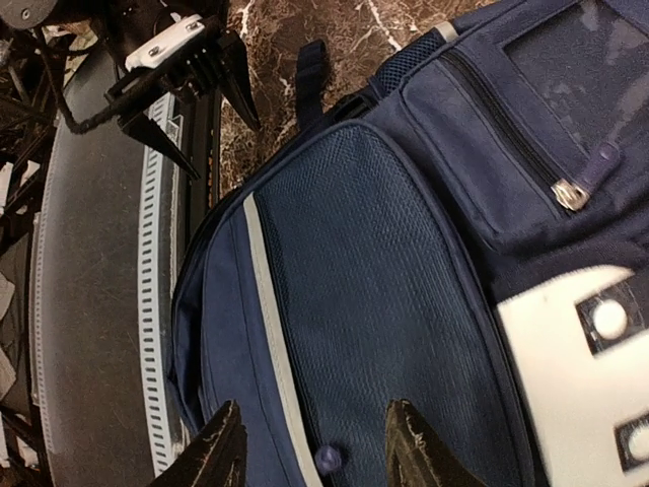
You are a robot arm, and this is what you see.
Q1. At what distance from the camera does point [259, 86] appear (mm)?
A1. about 337mm

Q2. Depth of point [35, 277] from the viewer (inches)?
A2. about 20.4in

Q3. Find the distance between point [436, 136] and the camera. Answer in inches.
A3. about 6.3in

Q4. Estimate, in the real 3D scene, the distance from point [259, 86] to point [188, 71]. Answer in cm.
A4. about 19.3cm

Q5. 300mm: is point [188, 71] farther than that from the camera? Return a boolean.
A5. false

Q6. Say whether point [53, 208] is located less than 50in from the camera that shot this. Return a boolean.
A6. true

